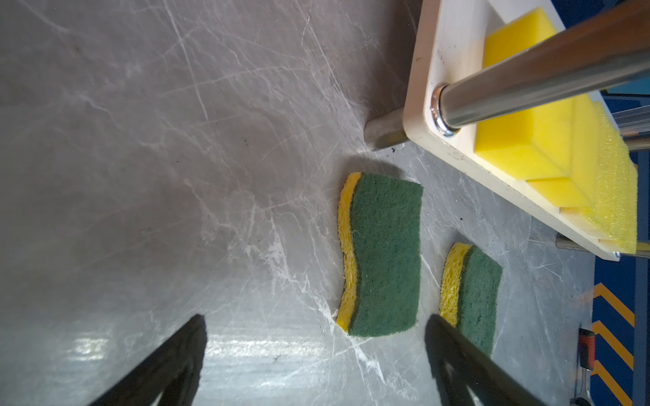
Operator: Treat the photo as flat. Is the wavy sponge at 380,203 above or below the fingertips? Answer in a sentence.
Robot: In the photo, the wavy sponge at 380,203 is above the fingertips.
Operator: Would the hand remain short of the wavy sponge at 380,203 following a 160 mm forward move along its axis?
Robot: No
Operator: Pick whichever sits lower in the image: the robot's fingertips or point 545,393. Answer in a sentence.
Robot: Point 545,393 is lower in the image.
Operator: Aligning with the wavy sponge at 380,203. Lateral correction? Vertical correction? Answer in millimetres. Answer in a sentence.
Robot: Move the gripper 50 mm to the right and 8 mm up.
